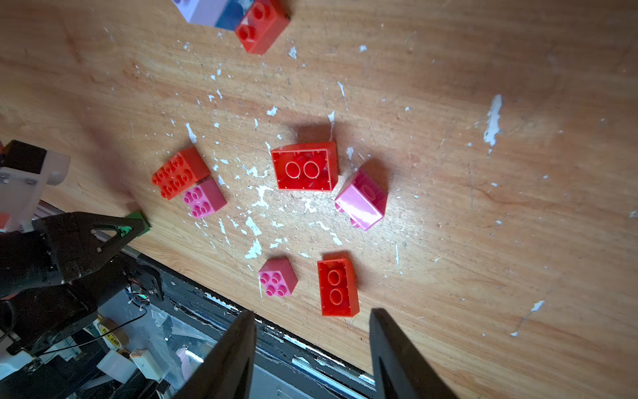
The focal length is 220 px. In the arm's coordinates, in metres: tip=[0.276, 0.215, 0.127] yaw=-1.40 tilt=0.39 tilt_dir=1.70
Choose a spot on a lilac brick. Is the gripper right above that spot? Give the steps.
Lilac brick: at (362, 200)
Spot straight below the gripper: (356, 221)
Offset right in the image ≈ 0.002 m
Offset up in the image ≈ 0.017 m
Image right, in the arm's axes = (cos(yaw), sin(yaw)) = (cos(-1.40), sin(-1.40)) = (0.170, -0.985)
Image up, in the arm's axes = (-sin(yaw), cos(yaw)) = (0.985, 0.170)
Move = offset right × image right + offset up × image up = 0.002 × (0.170, -0.985) + 0.017 × (0.985, 0.170) = (0.017, 0.001) m
Target = tip + move = (0.276, 0.215) + (0.017, 0.001) = (0.293, 0.216) m
Distance to move = √(0.017² + 0.001²) = 0.017 m
Lined up (within 0.02 m)? 0.017 < 0.02, so yes
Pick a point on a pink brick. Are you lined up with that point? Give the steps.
Pink brick: at (204, 200)
Spot straight below the gripper: (356, 221)
Offset right in the image ≈ -0.164 m
Offset up in the image ≈ -0.021 m, after correcting for the viewing angle (in raw pixels, the point is above the landing spot)
Image right, in the arm's axes = (cos(yaw), sin(yaw)) = (cos(-1.40), sin(-1.40)) = (0.170, -0.985)
Image up, in the arm's axes = (-sin(yaw), cos(yaw)) = (0.985, 0.170)
Move = offset right × image right + offset up × image up = -0.164 × (0.170, -0.985) + (-0.021) × (0.985, 0.170) = (-0.049, 0.158) m
Target = tip + move = (0.276, 0.215) + (-0.049, 0.158) = (0.227, 0.373) m
Distance to move = √((-0.049)² + 0.158²) = 0.165 m
Lined up (within 0.02 m)? 0.165 ≥ 0.02, so no
